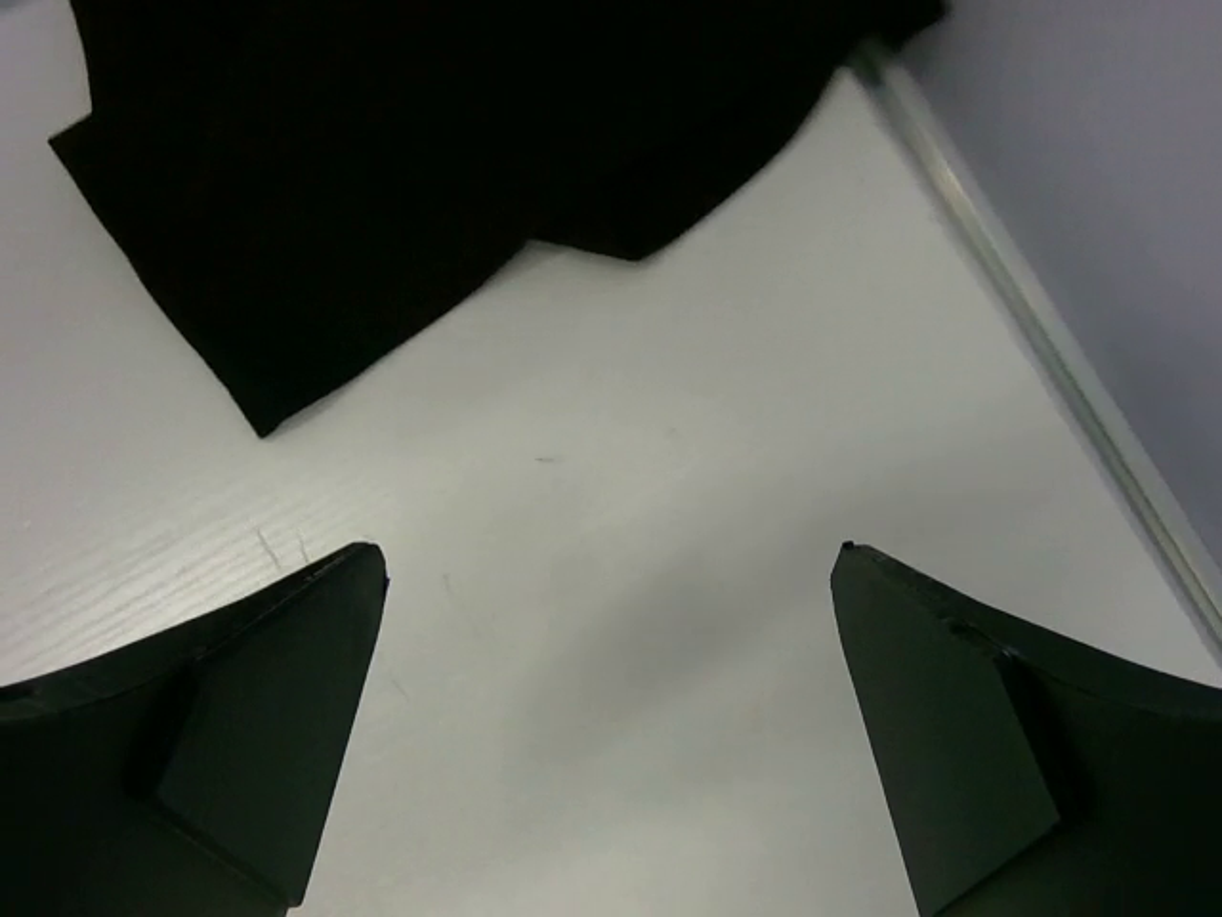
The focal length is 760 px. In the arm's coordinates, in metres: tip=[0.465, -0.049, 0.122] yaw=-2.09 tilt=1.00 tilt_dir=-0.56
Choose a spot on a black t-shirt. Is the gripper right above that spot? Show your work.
Black t-shirt: at (380, 172)
Spot straight below the gripper: (585, 562)
Error right in the picture ~ -0.074 m
Error up in the picture ~ 0.137 m
Picture right, in the arm's axes = (cos(yaw), sin(yaw)) = (cos(-2.09), sin(-2.09)) = (-0.496, -0.868)
Picture up, in the arm's axes = (-sin(yaw), cos(yaw)) = (0.868, -0.496)
Move = error right * picture right + error up * picture up = -0.074 * (-0.496, -0.868) + 0.137 * (0.868, -0.496) = (0.156, -0.004) m
Target = tip + move = (0.465, -0.049) + (0.156, -0.004) = (0.621, -0.053) m
Distance to move = sqrt(0.156**2 + (-0.004)**2) = 0.156 m
Lined up (within 0.02 m)? 0.156 >= 0.02, so no
